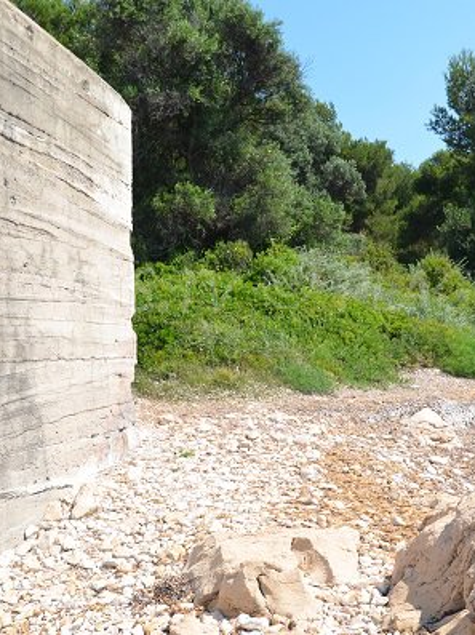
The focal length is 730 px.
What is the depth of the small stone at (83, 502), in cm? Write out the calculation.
Endpoints: (83, 486), (83, 517)
True span ≈ 16.2 cm
Span in the image = 517 − 486 = 31 px
Distance = focal length × true span ÷ span in the image = 730 × 16.2 ÷ 31 = 381.5 cm
